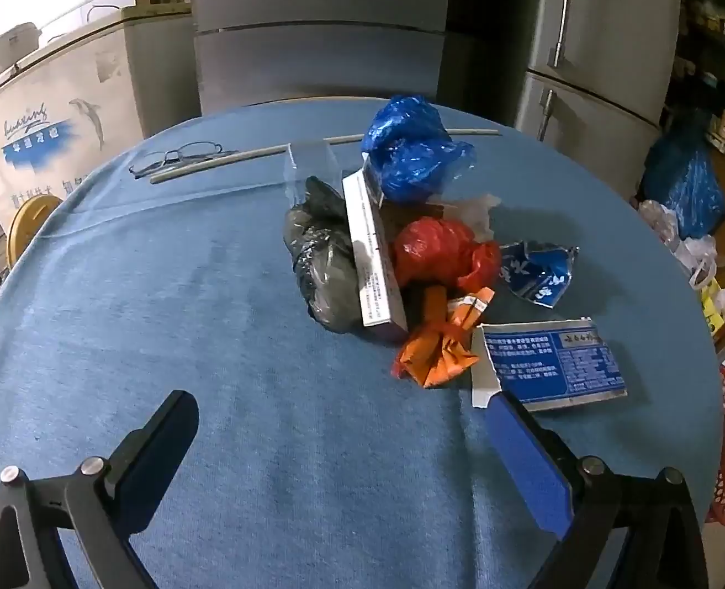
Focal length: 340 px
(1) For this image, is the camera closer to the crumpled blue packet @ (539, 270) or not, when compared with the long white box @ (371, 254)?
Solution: no
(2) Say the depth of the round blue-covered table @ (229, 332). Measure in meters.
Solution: Depth: 0.243 m.
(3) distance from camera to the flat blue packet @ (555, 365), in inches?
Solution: Approximately 7.2 in.
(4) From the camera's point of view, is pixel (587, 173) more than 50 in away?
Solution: no
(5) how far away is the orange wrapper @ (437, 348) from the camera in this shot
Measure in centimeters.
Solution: Depth: 21.5 cm.
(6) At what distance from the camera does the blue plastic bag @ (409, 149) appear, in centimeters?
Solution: Estimated at 23.1 cm.
